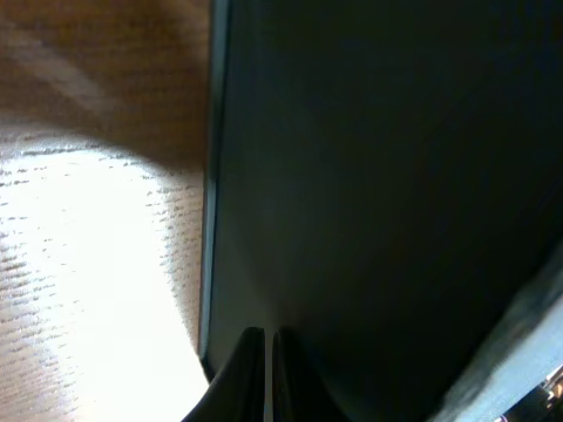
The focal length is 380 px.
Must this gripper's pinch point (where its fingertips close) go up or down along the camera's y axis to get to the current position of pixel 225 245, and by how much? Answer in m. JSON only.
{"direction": "up", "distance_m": 0.024}

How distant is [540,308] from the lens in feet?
0.17

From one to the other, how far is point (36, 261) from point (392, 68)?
0.316 ft

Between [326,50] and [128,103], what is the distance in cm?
4.8

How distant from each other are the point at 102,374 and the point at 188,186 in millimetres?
83

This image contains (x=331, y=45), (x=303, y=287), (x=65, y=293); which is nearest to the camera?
(x=331, y=45)

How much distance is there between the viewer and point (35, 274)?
9.8 cm

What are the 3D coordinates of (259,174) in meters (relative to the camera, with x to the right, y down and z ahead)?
(-0.005, -0.008, 0.088)

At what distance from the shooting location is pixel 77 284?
0.11 m

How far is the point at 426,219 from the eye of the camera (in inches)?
2.18

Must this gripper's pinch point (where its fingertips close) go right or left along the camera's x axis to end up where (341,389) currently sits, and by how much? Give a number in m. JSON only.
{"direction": "right", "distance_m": 0.017}

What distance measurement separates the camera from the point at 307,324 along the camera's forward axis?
0.09 m

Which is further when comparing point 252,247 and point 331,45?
point 252,247

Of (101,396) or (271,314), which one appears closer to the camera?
(271,314)

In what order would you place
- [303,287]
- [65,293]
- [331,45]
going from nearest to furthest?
[331,45]
[303,287]
[65,293]

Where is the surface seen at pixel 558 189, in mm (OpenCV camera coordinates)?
(30, -2, 42)

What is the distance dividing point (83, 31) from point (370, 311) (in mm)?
77

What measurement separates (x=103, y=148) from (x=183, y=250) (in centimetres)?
4.5

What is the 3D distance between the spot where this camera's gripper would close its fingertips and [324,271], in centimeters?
3.2

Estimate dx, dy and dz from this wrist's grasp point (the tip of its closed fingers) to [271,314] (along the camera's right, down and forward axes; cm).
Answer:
(0.2, -0.8, 0.2)

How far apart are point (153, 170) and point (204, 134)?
0.66 inches

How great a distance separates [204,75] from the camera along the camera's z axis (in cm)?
9.2

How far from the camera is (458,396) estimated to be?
0.209ft

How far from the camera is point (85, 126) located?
0.275ft

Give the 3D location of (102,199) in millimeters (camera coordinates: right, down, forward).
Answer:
(-46, -3, 97)

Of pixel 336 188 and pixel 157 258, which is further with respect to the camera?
pixel 157 258

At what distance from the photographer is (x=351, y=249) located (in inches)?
2.70
